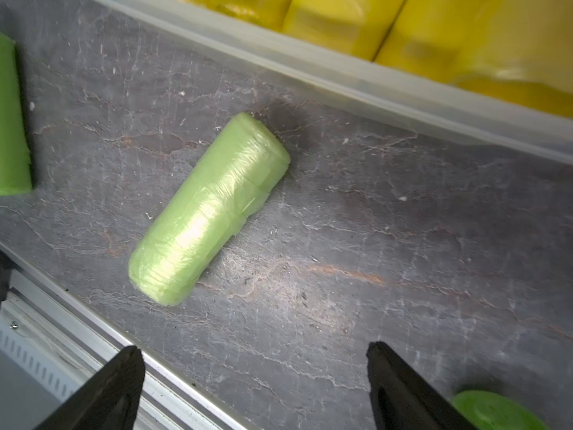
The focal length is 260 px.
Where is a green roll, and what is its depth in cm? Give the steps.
Position in the image: (226, 189)
Edges: (146, 294), (269, 131)
Size in the image = sqrt((269 - 146)^2 + (294 - 131)^2) = 204 px
Physical size ≈ 13.6 cm
Distance = focal length * physical size / size in the image = 260 * 13.6 / 204 = 17.3 cm
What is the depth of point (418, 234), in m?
0.17
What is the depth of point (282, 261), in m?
0.20
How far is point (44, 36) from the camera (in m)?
0.24
